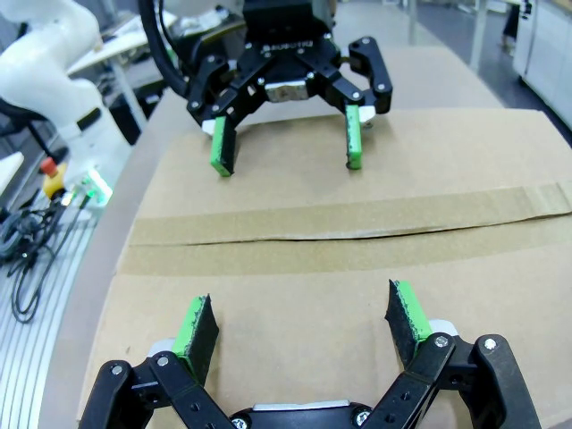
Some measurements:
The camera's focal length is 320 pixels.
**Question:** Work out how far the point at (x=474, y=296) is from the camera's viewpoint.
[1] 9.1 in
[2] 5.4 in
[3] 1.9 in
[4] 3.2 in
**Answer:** 2

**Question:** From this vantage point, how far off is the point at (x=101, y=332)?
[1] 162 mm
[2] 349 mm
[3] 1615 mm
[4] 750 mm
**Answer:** 1

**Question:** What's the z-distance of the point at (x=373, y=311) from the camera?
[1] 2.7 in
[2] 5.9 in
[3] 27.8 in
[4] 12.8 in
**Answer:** 2

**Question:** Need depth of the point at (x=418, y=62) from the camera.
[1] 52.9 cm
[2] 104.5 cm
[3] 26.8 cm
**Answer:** 1

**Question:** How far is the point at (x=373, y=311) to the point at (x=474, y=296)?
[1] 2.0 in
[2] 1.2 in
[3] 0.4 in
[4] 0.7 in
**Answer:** 1

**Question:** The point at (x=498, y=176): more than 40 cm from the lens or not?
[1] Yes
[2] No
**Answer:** 2

